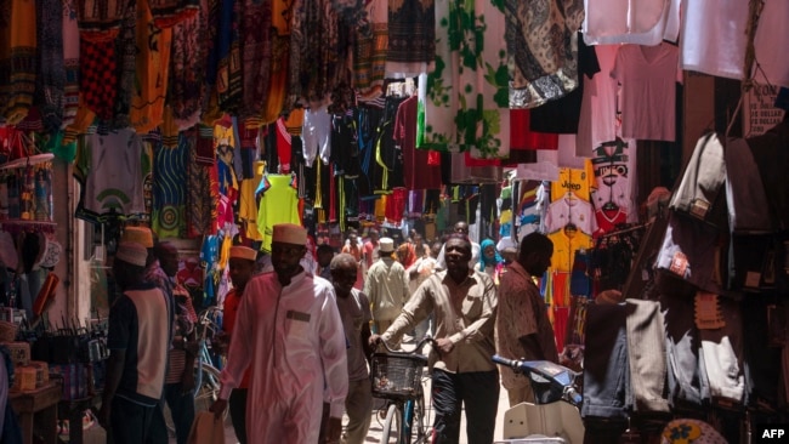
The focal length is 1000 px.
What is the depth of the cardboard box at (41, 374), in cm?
689.5
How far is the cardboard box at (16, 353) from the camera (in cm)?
676.2
